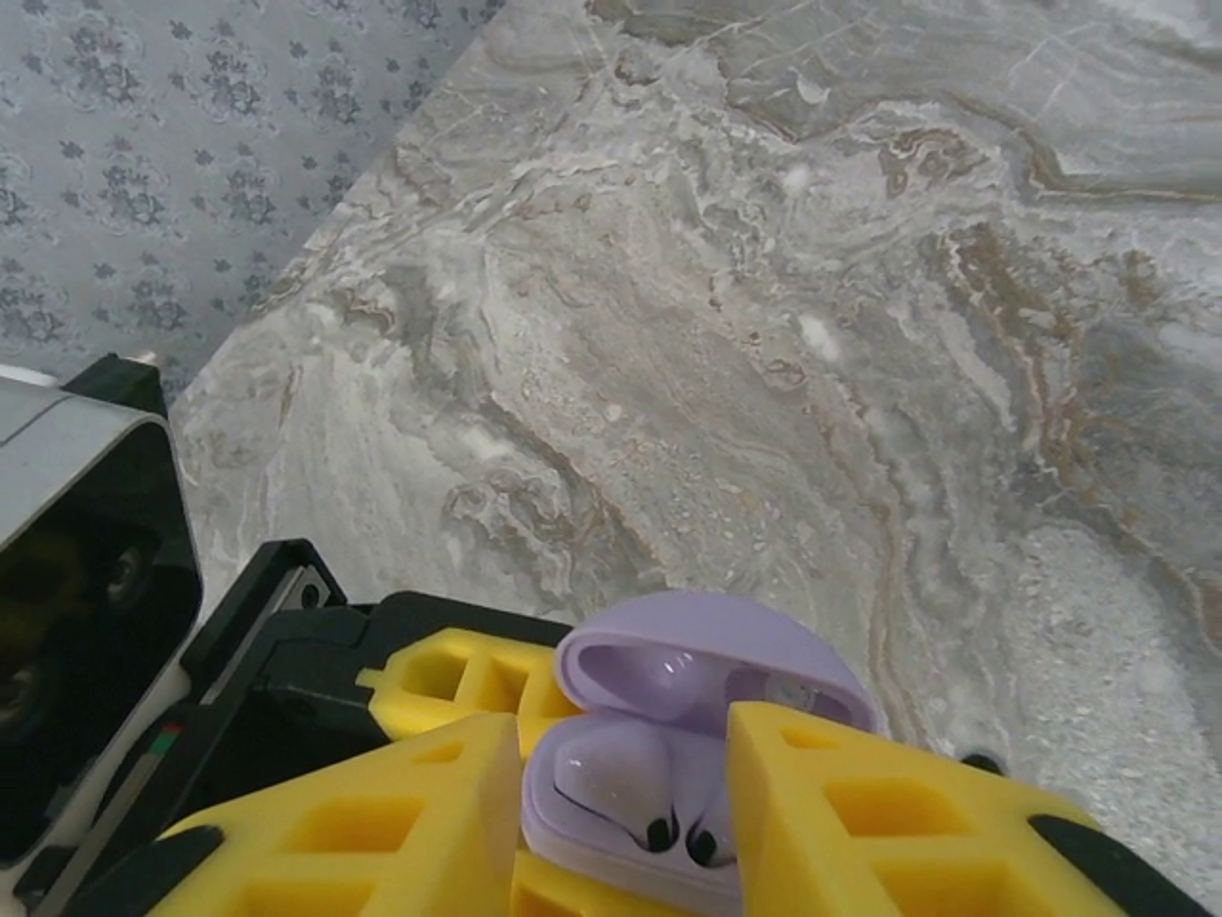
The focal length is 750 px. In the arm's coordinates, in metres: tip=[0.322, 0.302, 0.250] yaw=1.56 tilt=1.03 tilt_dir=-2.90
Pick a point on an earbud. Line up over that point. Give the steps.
Earbud: pixel (613, 768)
Where the gripper would land: (665, 759)
Error right in the image: about -0.008 m
Error up in the image: about -0.001 m
Image right, in the arm's axes = (cos(yaw), sin(yaw)) = (cos(1.56), sin(1.56)) = (0.011, 1.000)
Image up, in the arm's axes = (-sin(yaw), cos(yaw)) = (-1.000, 0.011)
Move = error right * image right + error up * image up = -0.008 * (0.011, 1.000) + (-0.001) * (-1.000, 0.011) = (0.001, -0.008) m
Target = tip + move = (0.322, 0.302) + (0.001, -0.008) = (0.323, 0.294) m
Distance to move = sqrt(0.001^2 + (-0.008)^2) = 0.008 m
Already lined up (within 0.02 m)? 0.008 < 0.02, so yes
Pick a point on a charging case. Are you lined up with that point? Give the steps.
Charging case: pixel (663, 660)
Where the gripper would land: (665, 759)
Error right in the image: about 0.001 m
Error up in the image: about 0.014 m
Image right, in the arm's axes = (cos(yaw), sin(yaw)) = (cos(1.56), sin(1.56)) = (0.011, 1.000)
Image up, in the arm's axes = (-sin(yaw), cos(yaw)) = (-1.000, 0.011)
Move = error right * image right + error up * image up = 0.001 * (0.011, 1.000) + 0.014 * (-1.000, 0.011) = (-0.014, 0.001) m
Target = tip + move = (0.322, 0.302) + (-0.014, 0.001) = (0.308, 0.303) m
Distance to move = sqrt((-0.014)^2 + 0.001^2) = 0.014 m
Lined up (within 0.02 m)? 0.014 < 0.02, so yes
